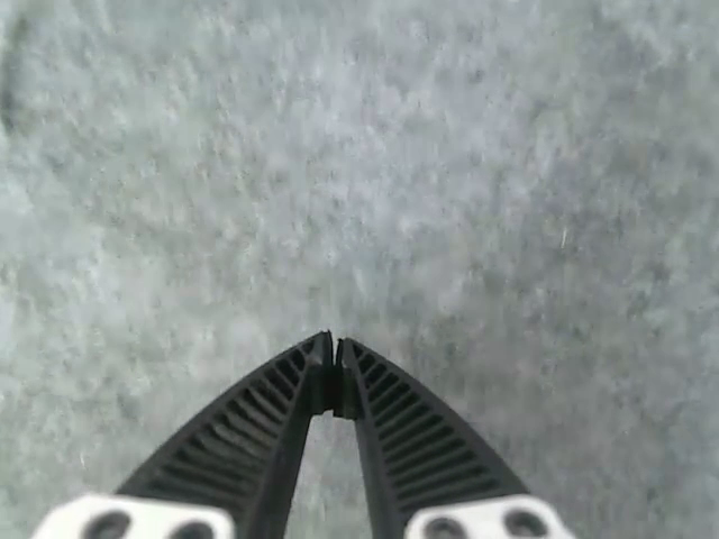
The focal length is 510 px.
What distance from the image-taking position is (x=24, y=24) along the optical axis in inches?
6.46

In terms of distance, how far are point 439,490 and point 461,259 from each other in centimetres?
7.5

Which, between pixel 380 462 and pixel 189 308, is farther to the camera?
pixel 189 308

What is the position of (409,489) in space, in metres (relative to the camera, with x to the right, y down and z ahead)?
(0.006, 0.036, 0.083)

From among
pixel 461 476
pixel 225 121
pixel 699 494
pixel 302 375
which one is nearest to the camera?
pixel 461 476

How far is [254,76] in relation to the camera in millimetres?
158

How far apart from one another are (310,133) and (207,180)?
3.4cm

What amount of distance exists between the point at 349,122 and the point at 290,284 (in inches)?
2.06

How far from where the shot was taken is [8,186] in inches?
6.09

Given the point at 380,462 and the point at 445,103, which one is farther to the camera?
the point at 445,103

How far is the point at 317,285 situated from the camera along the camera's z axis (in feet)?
0.478

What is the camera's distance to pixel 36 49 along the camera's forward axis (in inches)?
6.39

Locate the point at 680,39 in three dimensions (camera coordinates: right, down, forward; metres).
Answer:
(0.093, -0.069, 0.152)

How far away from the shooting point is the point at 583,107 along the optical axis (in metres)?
0.150

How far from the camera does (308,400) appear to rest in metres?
0.113

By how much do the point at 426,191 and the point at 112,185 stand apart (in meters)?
0.095

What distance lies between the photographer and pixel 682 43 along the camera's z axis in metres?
0.152

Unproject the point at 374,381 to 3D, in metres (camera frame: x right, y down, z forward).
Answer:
(0.001, 0.025, 0.115)

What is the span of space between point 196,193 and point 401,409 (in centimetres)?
9.2

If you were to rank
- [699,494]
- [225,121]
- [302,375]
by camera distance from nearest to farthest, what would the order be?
[302,375] → [699,494] → [225,121]

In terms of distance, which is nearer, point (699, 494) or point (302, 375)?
point (302, 375)

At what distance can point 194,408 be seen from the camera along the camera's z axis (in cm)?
14.1
